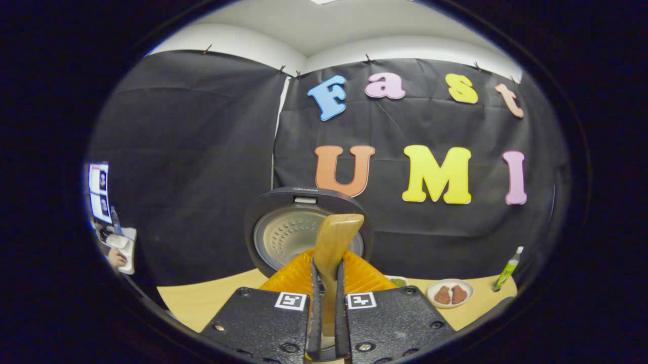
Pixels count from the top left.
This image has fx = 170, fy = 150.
Which is farther from the spot the photo was taken from, the wooden spoon @ (335, 237) or the cooker lid @ (293, 227)? Tell me briefly. the cooker lid
camera to pixel (268, 297) longer than camera to pixel (296, 156)? No
In the actual world, the wooden spoon @ (335, 237) is how far from the cooker lid @ (293, 227)? Tell me briefly. Close to 15.8 centimeters.
Which object, pixel (452, 126) or pixel (229, 126), has more distance to the camera? Tell me briefly. Probably pixel (229, 126).
From the camera, how far is pixel (313, 140)? Tell me briefly. Estimated at 87.2 centimeters.
Is pixel (317, 127) less than 50 centimeters out from the lens? No
Quick sanity check: pixel (326, 160) more than 30 centimeters out from the camera? Yes
